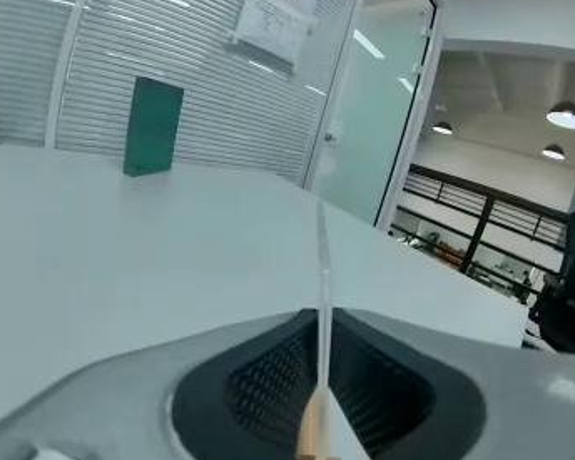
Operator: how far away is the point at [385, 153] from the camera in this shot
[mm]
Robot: approximately 1813 mm
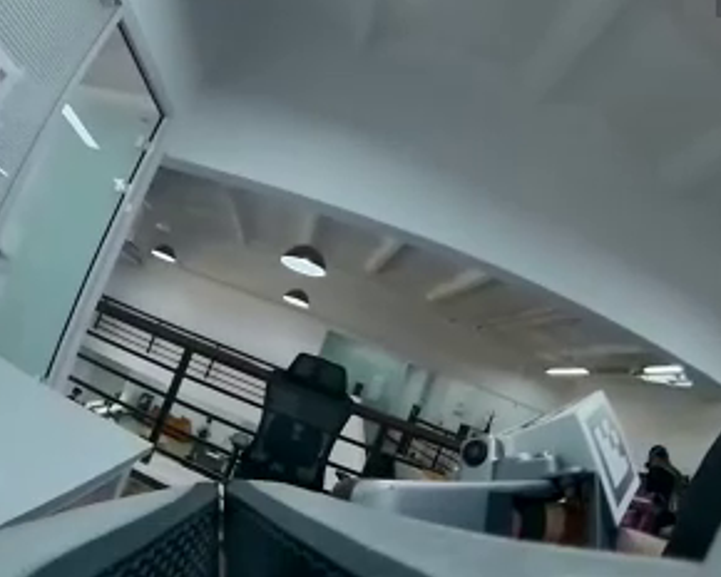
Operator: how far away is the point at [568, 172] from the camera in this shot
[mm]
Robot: approximately 2962 mm
